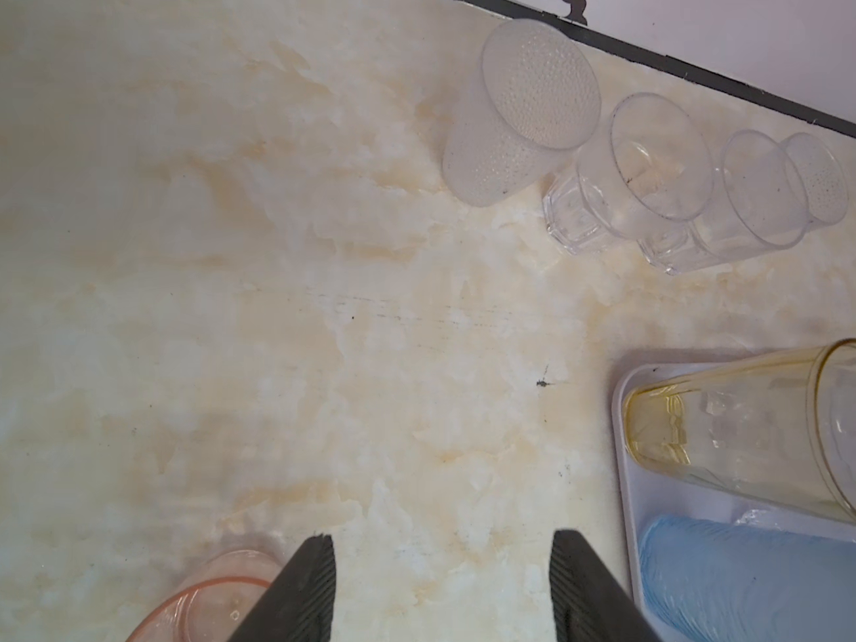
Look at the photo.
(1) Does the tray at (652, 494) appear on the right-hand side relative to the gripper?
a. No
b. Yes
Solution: b.
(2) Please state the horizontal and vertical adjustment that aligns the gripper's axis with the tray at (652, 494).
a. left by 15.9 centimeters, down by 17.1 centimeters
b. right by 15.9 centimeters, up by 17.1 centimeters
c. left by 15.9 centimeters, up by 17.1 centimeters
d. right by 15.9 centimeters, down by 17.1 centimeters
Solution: d.
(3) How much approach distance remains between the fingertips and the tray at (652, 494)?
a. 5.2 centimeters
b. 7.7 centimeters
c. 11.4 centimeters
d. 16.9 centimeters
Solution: d.
